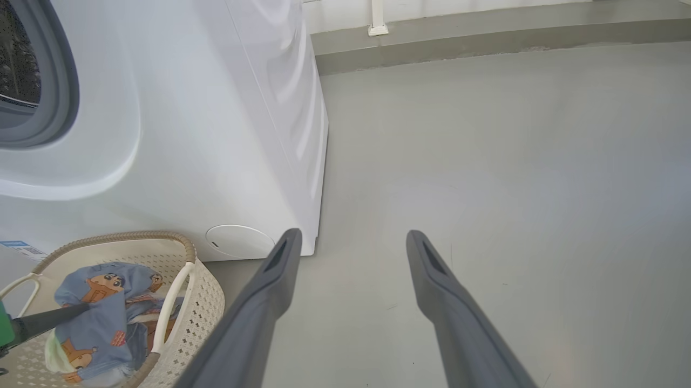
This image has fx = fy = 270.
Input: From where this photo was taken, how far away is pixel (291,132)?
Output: Maybe 37.5 cm.
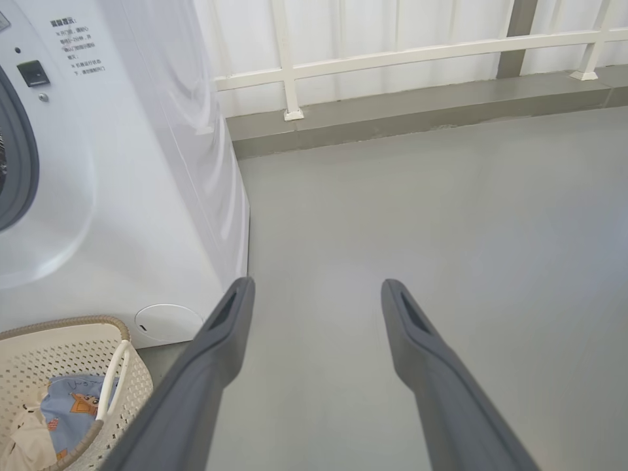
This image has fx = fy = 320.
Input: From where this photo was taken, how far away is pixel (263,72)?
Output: Maybe 99.2 cm.
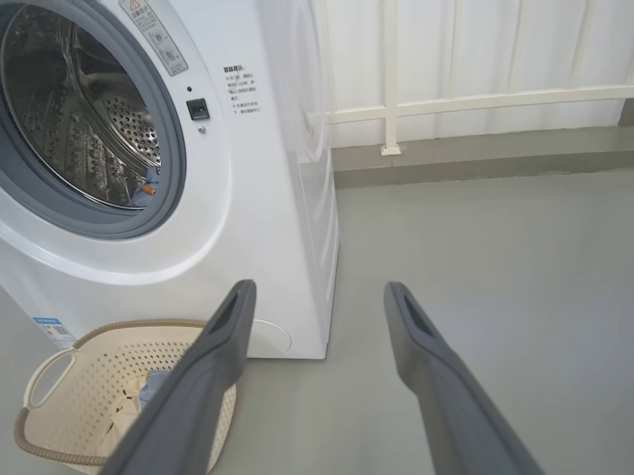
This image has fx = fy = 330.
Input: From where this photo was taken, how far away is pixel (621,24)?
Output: Maybe 89.6 cm.
